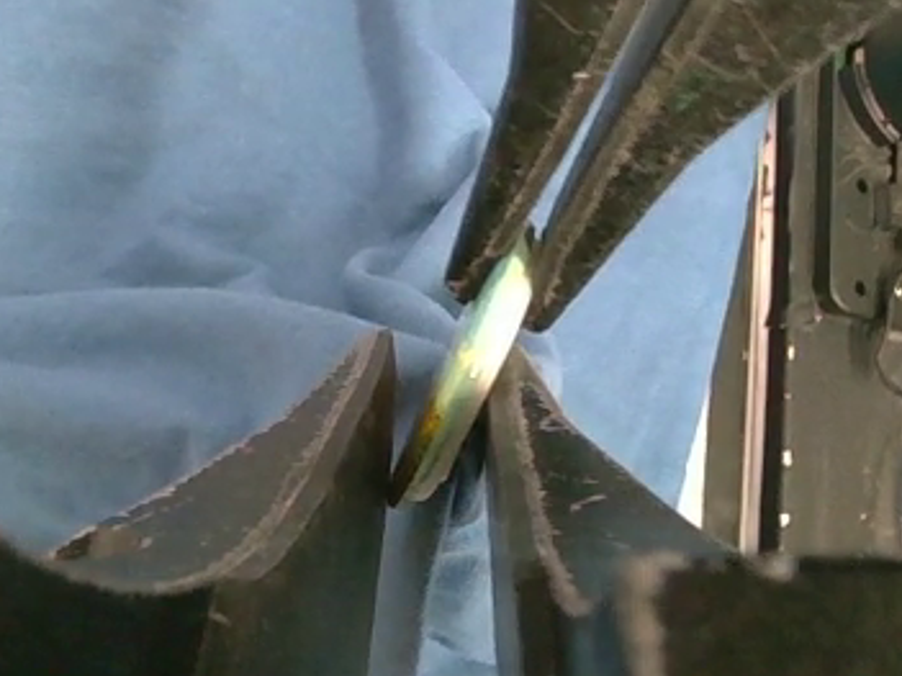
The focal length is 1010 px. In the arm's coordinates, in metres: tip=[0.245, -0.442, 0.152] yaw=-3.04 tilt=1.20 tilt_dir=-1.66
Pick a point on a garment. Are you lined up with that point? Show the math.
Garment: pixel (83, 32)
Going straight down, the gripper lands at: (437, 362)
Offset right in the picture ≈ -0.050 m
Offset up in the picture ≈ 0.103 m
Picture right, in the arm's axes = (cos(yaw), sin(yaw)) = (cos(-3.04), sin(-3.04)) = (-0.995, -0.101)
Picture up, in the arm's axes = (-sin(yaw), cos(yaw)) = (0.101, -0.995)
Move = offset right × picture right + offset up × picture up = -0.050 × (-0.995, -0.101) + 0.103 × (0.101, -0.995) = (0.060, -0.097) m
New position = tip + move = (0.245, -0.442) + (0.060, -0.097) = (0.305, -0.539) m
Distance to move = √(0.060² + (-0.097)²) = 0.114 m
Lined up (within 0.02 m)? 0.114 ≥ 0.02, so no
